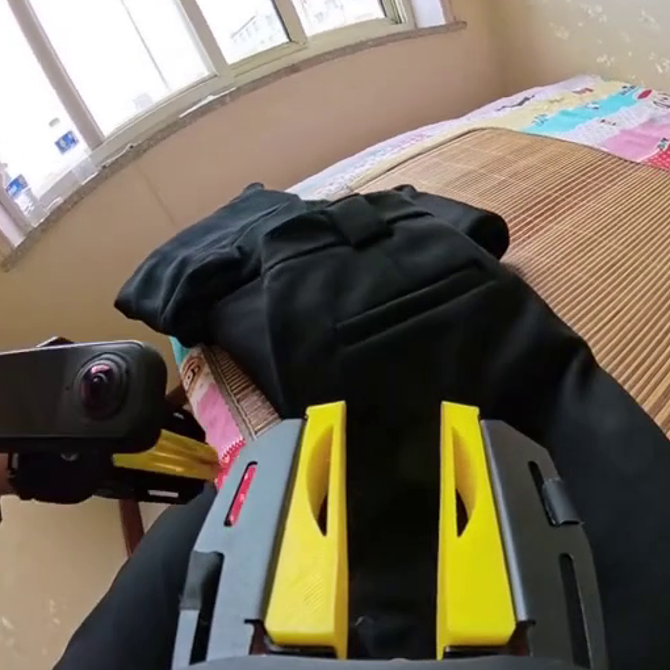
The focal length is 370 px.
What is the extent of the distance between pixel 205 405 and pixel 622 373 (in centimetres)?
42.8

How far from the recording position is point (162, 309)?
0.46 metres

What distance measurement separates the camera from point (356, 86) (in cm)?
117.2

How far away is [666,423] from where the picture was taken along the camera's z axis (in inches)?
7.76

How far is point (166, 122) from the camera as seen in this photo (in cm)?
106.7

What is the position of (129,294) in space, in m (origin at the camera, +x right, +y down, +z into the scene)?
(-0.315, -0.072, 0.530)

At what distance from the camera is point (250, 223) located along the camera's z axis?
0.51 metres

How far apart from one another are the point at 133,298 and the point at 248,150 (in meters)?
0.85

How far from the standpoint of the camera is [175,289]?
45.7 cm

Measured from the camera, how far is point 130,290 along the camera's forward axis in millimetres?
534

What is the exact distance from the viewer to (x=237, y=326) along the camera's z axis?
0.39m

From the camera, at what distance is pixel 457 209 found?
1.272 feet

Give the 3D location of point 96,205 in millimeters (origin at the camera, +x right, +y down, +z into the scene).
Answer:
(-783, -454, 1074)

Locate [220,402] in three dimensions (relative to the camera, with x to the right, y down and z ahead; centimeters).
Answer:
(-13.0, 7.1, 40.0)
